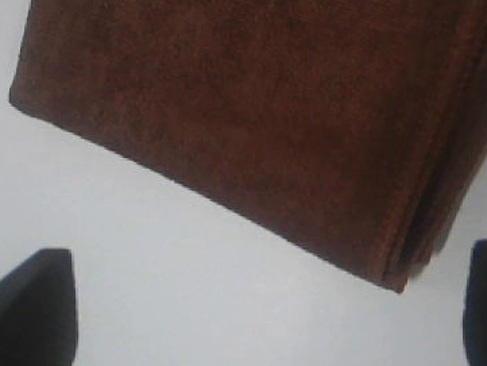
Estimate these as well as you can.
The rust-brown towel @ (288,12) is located 4.8 inches from the end effector's fingertips.
